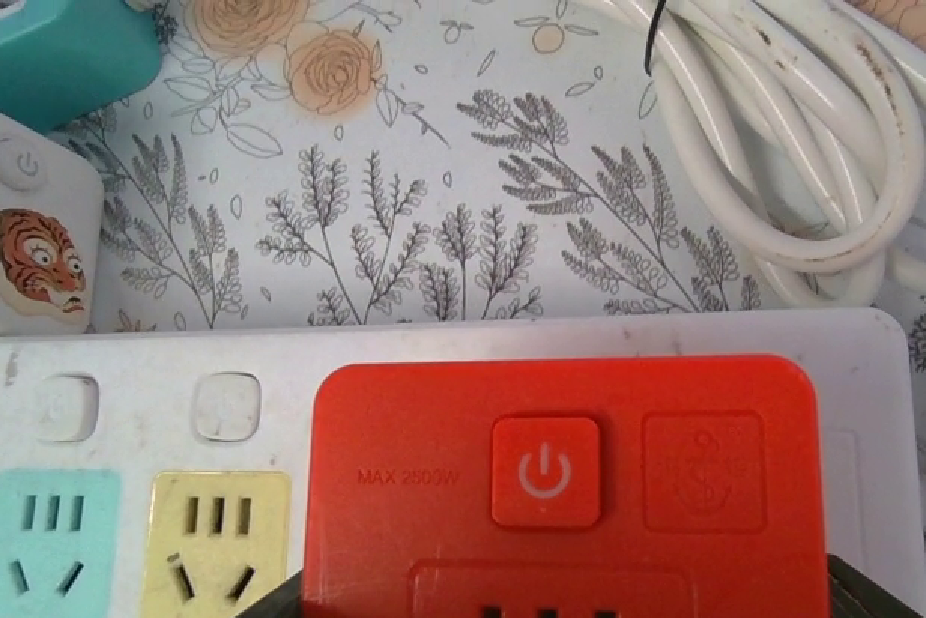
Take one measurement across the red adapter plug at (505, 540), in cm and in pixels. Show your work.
Physical size ≈ 5.7 cm
Endpoints: (307, 542), (822, 537)
Apparent size = √((822 − 307)² + (542 − 537)²) = 515 px
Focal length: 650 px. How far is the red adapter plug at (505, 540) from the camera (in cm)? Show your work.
Depth = focal length × physical size ÷ apparent size = 650 × 5.7 ÷ 515 = 7.2 cm
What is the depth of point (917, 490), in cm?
11.1
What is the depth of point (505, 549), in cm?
7.0
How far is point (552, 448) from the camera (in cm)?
7.0
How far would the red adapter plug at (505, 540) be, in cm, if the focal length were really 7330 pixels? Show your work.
Depth = focal length × physical size ÷ apparent size = 7330 × 5.7 ÷ 515 = 81.1 cm
